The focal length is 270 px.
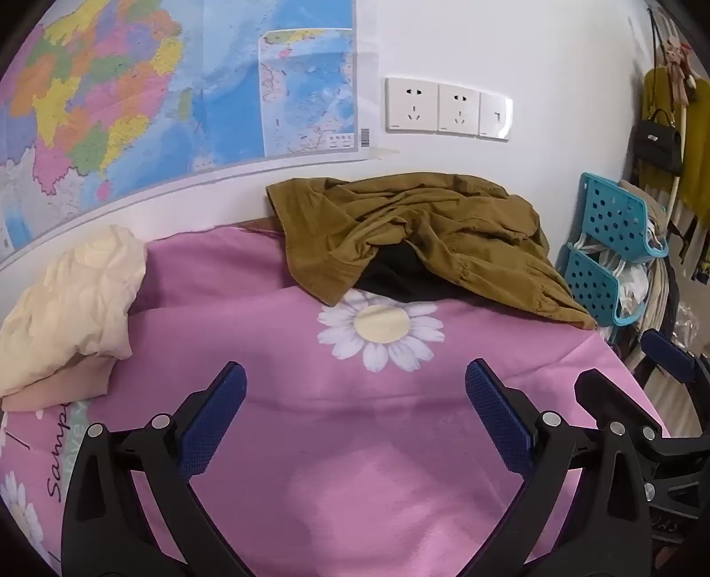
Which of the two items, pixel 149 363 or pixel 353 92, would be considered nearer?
pixel 149 363

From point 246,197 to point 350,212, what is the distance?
0.169 m

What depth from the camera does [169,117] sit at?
270 millimetres

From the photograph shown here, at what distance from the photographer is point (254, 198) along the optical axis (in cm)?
39.0

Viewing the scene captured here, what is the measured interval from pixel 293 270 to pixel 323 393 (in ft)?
0.536

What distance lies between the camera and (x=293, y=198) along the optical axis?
0.350 meters

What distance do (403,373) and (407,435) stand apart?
0.212ft

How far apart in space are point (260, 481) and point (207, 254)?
0.338m

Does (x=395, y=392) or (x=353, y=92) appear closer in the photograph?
(x=395, y=392)

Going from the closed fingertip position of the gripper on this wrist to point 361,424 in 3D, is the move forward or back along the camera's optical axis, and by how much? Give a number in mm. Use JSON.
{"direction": "forward", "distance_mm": 79}

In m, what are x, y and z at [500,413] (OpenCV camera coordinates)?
(0.049, 0.043, 0.076)

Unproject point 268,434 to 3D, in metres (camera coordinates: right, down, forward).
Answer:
(-0.074, 0.124, 0.200)

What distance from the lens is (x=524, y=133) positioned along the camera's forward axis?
43.1 centimetres

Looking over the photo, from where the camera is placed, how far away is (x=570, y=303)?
0.906 feet

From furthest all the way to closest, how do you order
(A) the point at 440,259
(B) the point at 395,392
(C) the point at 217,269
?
(C) the point at 217,269, (A) the point at 440,259, (B) the point at 395,392

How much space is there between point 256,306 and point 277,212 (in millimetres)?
128

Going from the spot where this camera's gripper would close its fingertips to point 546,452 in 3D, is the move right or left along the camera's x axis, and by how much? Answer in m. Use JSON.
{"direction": "right", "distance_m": 0.050}

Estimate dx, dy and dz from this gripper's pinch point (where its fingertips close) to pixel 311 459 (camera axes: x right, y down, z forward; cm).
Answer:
(-3.5, 10.0, 5.3)

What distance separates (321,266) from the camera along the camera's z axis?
0.315 metres

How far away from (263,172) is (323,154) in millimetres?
94

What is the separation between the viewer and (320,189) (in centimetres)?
35.8

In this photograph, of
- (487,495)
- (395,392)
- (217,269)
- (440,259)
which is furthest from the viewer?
(217,269)

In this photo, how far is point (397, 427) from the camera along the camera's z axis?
20.5 centimetres

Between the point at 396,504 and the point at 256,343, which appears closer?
the point at 396,504

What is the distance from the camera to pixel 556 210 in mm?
577

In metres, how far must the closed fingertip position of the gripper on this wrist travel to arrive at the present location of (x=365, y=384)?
0.125

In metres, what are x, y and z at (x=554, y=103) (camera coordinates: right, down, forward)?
(0.453, -0.420, 0.395)
